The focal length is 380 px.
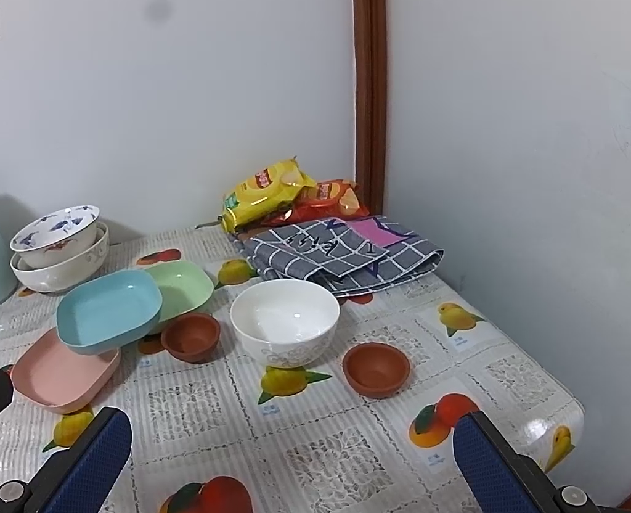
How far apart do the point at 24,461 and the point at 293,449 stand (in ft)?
0.95

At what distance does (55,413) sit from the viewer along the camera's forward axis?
12.89 inches

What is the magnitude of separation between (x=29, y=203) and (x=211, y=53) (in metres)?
0.46

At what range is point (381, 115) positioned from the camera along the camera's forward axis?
814 mm

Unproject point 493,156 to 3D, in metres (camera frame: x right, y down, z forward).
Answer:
(0.294, -0.172, 0.566)

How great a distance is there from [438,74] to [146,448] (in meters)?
0.73

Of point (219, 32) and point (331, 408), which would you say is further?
point (219, 32)

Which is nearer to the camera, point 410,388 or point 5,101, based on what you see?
point 410,388

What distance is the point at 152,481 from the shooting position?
0.27 m

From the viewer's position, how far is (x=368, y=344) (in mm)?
407

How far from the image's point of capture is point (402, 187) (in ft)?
2.72

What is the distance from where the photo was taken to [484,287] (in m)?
0.65

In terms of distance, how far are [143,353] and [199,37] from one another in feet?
1.93

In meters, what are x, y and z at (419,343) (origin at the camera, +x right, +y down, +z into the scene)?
(0.128, 0.103, 0.442)

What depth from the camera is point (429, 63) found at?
0.64 meters

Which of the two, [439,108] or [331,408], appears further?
[439,108]

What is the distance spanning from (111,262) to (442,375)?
582mm

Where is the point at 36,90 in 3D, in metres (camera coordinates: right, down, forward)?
(-0.509, -0.334, 0.522)

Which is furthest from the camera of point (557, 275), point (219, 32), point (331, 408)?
point (219, 32)

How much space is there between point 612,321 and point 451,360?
0.26 metres

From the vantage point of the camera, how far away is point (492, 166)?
57.3cm

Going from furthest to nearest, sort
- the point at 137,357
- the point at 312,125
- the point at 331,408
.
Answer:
the point at 312,125, the point at 137,357, the point at 331,408

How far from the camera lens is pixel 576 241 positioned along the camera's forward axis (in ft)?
1.47
